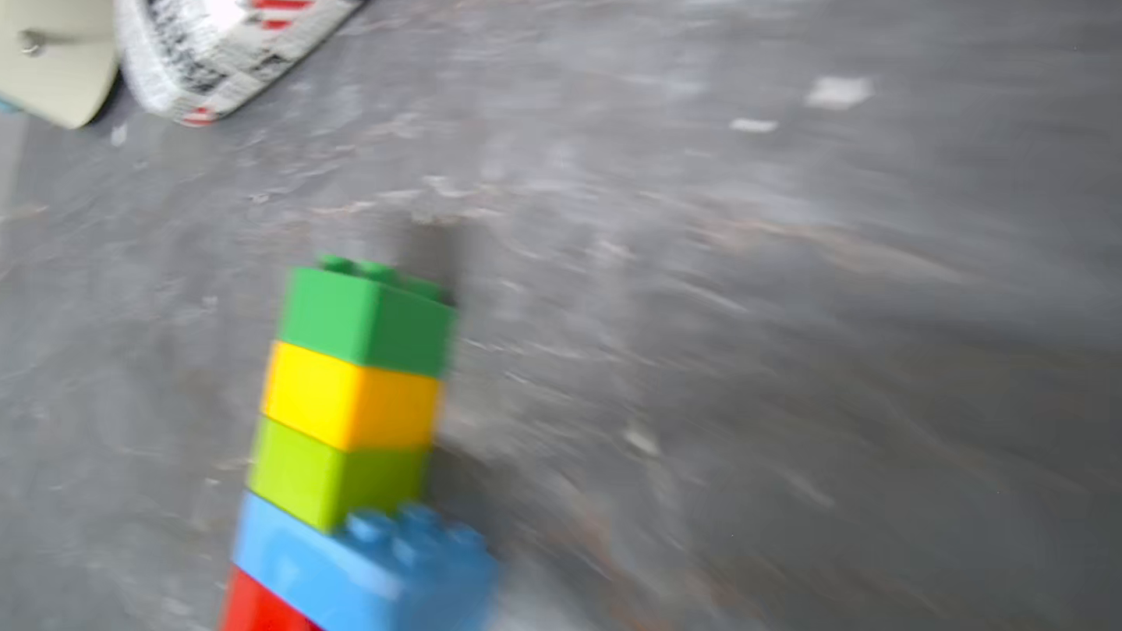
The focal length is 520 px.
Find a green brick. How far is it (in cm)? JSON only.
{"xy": [364, 314], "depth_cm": 12.6}
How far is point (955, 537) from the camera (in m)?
0.09
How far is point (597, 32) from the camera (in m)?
0.14
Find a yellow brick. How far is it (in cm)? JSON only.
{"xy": [364, 409], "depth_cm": 12.9}
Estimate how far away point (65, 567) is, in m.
0.25
